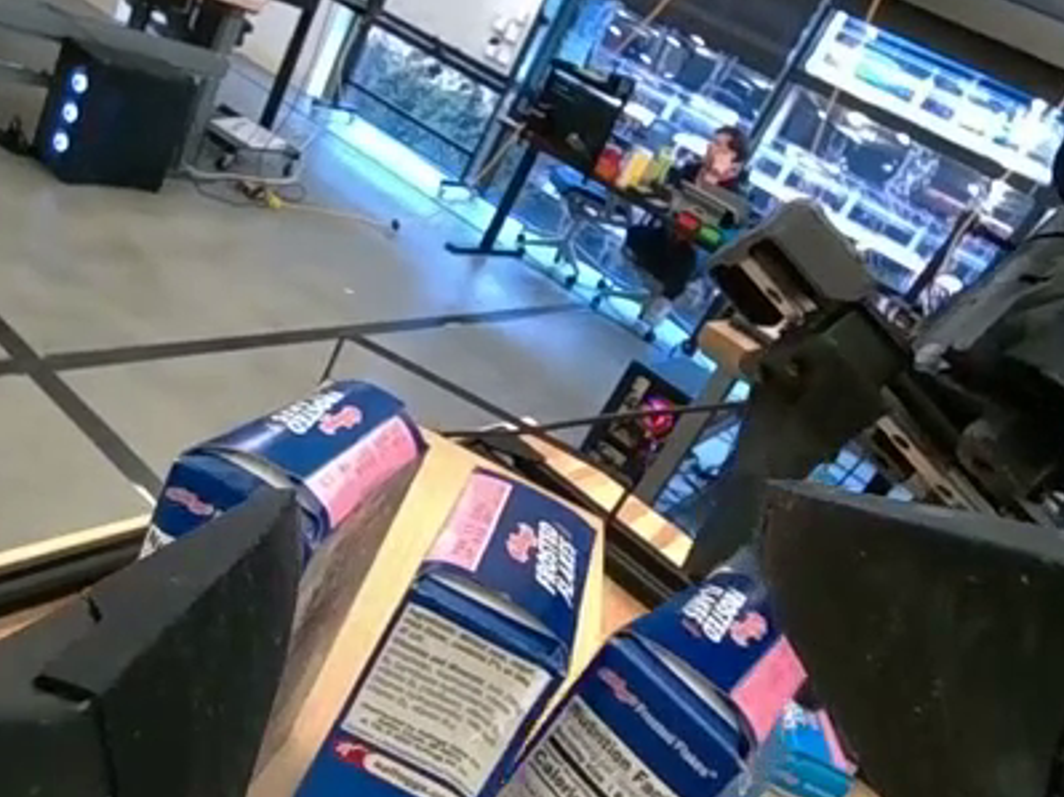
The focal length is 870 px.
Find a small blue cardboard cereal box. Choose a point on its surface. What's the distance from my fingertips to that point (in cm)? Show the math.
Where the fingertips would meet: at (529, 524), depth ≈ 11.0 cm
Small blue cardboard cereal box: at (468, 670), depth ≈ 20.3 cm
Ahead = object depth - fingertip depth = 20.3 - 11.0 = 9.3 cm
Right of the fingertips ≈ -0.6 cm
Down from the fingertips ≈ 5.1 cm
Total distance = √(ahead² + right² + down²) = √(9.3² + (-0.6)² + 5.1²) = 10.6 cm
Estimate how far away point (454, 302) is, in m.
3.308
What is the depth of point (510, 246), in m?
4.068
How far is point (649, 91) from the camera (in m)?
3.839
